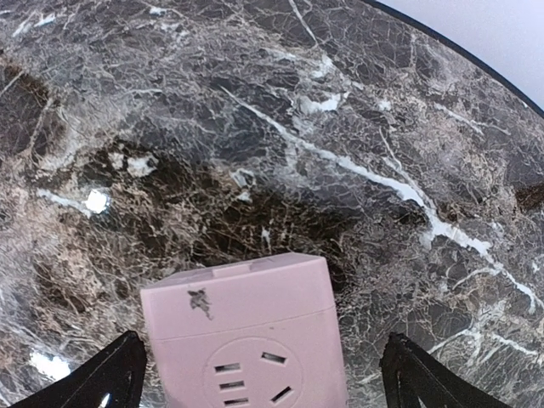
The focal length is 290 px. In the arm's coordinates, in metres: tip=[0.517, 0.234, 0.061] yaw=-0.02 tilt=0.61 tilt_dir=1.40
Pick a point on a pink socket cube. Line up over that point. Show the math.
Pink socket cube: pixel (244, 335)
Where the gripper would land: (265, 352)
Gap right in the image: about -0.008 m
Gap up in the image: about 0.012 m
Image right, in the arm's axes = (cos(yaw), sin(yaw)) = (cos(-0.02), sin(-0.02)) = (1.000, -0.020)
Image up, in the arm's axes = (-sin(yaw), cos(yaw)) = (0.020, 1.000)
Move = gap right * image right + gap up * image up = -0.008 * (1.000, -0.020) + 0.012 * (0.020, 1.000) = (-0.008, 0.012) m
Goal = tip + move = (0.517, 0.234) + (-0.008, 0.012) = (0.509, 0.246) m
Length of the move = sqrt((-0.008)^2 + 0.012^2) = 0.014 m
Lined up to begin with (within 0.02 m)? 0.014 < 0.02, so yes
